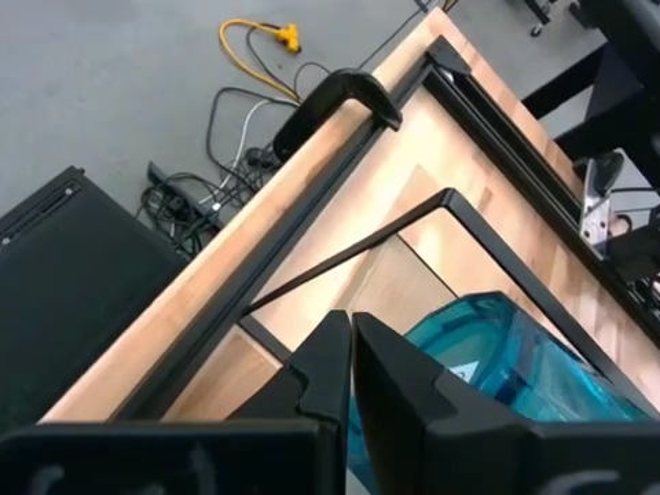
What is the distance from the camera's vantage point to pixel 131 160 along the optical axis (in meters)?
1.167

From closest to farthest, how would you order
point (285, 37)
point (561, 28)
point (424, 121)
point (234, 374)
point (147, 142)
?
1. point (234, 374)
2. point (424, 121)
3. point (147, 142)
4. point (285, 37)
5. point (561, 28)

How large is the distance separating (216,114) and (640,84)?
107.9cm

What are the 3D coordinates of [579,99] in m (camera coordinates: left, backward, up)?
(-0.713, -1.302, 0.423)

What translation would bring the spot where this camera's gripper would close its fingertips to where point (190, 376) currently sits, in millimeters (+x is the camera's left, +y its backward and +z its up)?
(83, -135, -52)

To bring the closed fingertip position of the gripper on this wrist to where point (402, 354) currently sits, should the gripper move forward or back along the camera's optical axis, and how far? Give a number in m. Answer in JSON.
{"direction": "back", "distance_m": 0.029}

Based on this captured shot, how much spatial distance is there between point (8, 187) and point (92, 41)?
0.517 meters

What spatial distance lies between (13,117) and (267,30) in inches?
37.61

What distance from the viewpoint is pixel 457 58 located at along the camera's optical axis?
1.829ft

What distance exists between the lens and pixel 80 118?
3.704 feet

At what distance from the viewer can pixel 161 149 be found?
48.41 inches

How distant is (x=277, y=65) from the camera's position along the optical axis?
1.620 meters

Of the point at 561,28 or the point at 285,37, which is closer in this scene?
the point at 285,37

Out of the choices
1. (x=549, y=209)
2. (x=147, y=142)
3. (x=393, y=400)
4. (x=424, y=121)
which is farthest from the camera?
(x=147, y=142)

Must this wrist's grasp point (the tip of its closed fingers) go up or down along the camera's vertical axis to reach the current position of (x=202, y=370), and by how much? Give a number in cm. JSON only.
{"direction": "down", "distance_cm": 5.1}

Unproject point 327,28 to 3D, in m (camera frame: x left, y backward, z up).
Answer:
(0.011, -1.885, 0.926)

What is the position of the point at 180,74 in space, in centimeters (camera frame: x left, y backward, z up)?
(46.4, -136.2, 53.6)

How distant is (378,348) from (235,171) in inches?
51.21

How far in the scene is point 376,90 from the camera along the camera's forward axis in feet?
1.333

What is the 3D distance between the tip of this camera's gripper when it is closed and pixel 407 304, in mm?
63

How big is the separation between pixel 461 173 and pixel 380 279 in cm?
37.6

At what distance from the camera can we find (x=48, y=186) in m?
0.574

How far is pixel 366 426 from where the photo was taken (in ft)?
0.288

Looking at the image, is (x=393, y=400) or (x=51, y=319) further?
(x=51, y=319)

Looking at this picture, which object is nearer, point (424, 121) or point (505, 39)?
point (424, 121)

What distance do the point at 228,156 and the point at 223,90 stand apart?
25.0cm

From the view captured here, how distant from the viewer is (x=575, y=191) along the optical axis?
2.141ft
